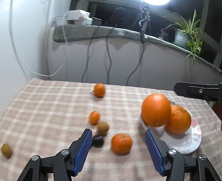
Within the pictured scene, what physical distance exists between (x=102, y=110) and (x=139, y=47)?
375 mm

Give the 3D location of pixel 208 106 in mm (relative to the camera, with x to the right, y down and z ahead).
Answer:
(485, 63, 371)

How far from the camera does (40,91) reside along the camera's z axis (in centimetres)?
29.3

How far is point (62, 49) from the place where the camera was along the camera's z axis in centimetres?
46.6

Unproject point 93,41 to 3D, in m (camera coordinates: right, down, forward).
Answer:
(-0.082, -0.228, 0.460)

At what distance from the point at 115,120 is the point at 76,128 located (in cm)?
9.3

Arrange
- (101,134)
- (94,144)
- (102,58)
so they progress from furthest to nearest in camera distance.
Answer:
(102,58)
(101,134)
(94,144)

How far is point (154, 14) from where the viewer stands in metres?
0.980

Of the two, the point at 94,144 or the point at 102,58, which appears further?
the point at 102,58

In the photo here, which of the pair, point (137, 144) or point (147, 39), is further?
point (147, 39)

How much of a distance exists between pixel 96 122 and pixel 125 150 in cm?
8.9

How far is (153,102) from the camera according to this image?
19.2 cm

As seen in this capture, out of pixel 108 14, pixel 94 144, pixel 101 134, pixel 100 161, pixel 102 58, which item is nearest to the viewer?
pixel 100 161

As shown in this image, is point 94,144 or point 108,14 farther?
point 108,14

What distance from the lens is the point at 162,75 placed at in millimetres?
574

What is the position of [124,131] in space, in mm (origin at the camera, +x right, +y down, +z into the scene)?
(29, 88, 222)

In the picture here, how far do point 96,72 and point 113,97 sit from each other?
0.270m

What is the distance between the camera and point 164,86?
0.615m

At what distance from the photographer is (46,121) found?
0.681 feet

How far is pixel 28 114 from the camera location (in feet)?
0.697

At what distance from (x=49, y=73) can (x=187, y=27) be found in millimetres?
897

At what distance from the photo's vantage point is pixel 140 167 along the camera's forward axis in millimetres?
150

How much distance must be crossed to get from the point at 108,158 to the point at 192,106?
1.296ft
